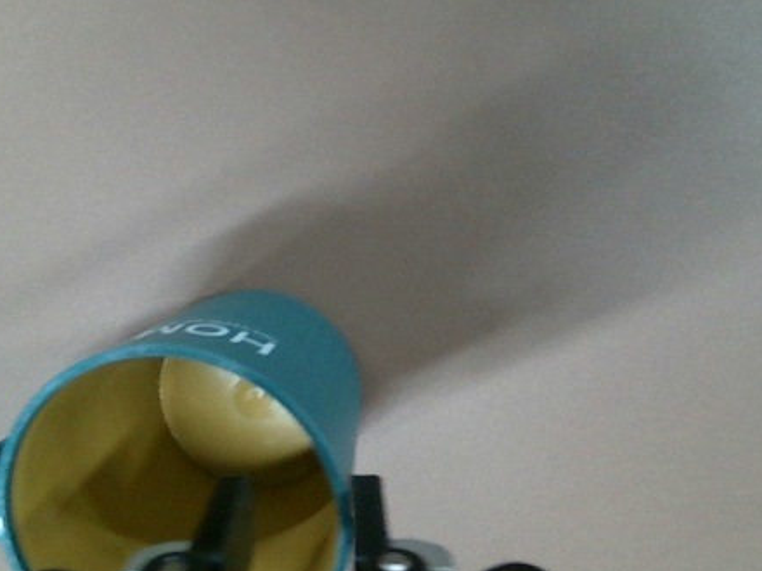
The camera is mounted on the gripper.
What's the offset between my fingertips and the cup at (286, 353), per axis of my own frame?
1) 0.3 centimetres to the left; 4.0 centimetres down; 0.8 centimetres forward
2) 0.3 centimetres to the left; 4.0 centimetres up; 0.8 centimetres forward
2) 0.3 centimetres to the left; 4.0 centimetres up; 0.8 centimetres forward
